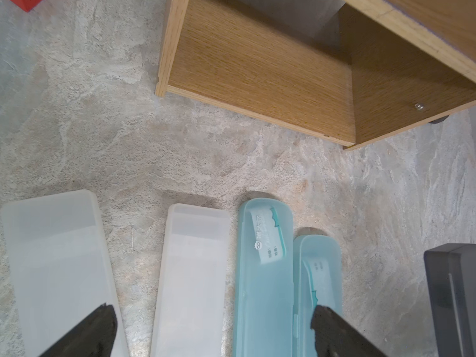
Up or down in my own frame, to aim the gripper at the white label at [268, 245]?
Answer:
down
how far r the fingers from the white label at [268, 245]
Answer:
0.178 metres
